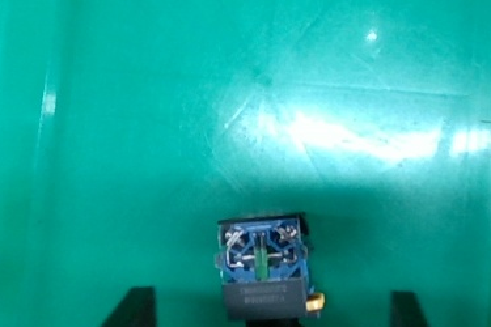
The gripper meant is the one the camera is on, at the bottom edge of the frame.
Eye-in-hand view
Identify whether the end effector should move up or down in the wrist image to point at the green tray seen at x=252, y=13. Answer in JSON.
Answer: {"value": "up"}
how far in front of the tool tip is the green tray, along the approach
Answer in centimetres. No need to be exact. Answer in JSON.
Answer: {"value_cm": 8}
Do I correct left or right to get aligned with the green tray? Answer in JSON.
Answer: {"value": "left"}
